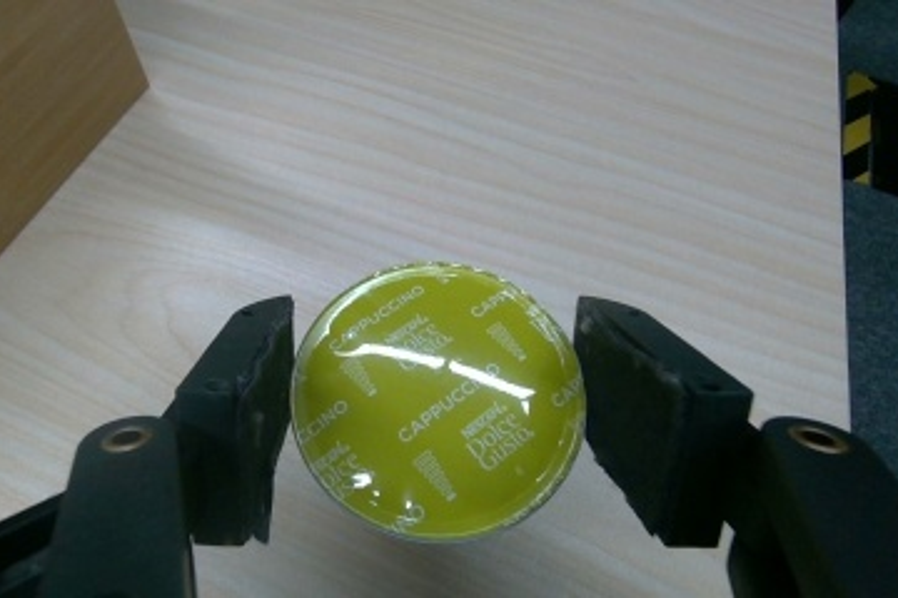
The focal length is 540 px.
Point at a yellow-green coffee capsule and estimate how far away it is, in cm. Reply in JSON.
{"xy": [440, 392], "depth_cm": 8.7}
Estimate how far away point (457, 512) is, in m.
0.082
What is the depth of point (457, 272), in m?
0.096
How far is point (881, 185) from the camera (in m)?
1.114
